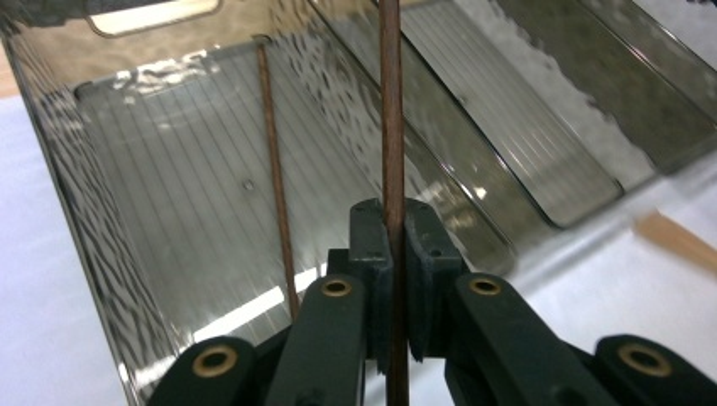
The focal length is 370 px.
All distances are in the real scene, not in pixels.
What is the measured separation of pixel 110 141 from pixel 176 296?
11.7 cm

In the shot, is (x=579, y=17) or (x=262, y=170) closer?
(x=262, y=170)

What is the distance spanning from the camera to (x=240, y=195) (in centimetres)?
23.4

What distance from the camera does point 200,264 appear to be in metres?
0.210

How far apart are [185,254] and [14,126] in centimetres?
14.4

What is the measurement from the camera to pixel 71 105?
9.39 inches

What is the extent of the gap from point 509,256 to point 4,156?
29.3 centimetres

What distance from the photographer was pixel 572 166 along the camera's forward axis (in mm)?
288

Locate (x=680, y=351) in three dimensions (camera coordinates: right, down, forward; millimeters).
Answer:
(206, 94, 233)

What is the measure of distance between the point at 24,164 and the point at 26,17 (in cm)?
9.1

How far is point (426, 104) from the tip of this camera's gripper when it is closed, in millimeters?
130

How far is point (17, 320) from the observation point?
0.184 metres

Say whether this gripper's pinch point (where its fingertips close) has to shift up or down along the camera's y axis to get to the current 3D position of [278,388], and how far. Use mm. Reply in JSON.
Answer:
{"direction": "down", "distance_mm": 17}

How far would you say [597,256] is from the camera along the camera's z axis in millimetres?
256

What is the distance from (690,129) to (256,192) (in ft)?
0.921

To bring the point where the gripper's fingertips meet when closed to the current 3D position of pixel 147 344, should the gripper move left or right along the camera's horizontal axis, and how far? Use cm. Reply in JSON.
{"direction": "left", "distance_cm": 10.1}

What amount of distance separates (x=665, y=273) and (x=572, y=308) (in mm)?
85

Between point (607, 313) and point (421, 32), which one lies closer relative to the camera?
point (607, 313)

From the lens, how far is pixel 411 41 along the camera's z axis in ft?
1.072

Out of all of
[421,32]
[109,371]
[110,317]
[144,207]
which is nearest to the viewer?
[110,317]

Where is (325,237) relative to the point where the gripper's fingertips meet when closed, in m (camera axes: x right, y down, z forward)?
(-0.030, 0.014, 0.116)

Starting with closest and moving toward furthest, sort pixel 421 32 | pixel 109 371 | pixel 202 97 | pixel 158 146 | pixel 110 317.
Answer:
pixel 110 317 → pixel 109 371 → pixel 158 146 → pixel 202 97 → pixel 421 32

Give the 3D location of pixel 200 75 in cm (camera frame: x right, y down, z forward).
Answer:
(-11.9, -9.6, 27.4)

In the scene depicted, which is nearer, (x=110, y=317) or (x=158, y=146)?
(x=110, y=317)

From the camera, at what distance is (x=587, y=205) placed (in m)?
0.273

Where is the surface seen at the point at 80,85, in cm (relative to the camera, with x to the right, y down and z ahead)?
(-19.3, -8.2, 25.2)

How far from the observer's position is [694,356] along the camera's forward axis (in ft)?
0.763
